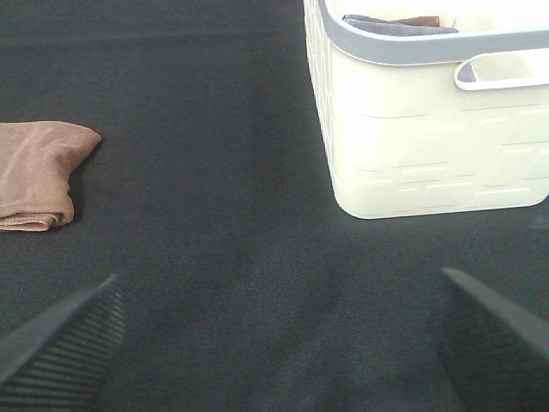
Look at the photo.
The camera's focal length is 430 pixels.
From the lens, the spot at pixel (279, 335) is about 0.365 metres away.
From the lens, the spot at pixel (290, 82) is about 0.592 metres away.
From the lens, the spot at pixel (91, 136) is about 0.523 metres away.
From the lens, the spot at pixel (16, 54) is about 0.668 metres away.
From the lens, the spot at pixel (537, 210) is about 0.435 metres away.
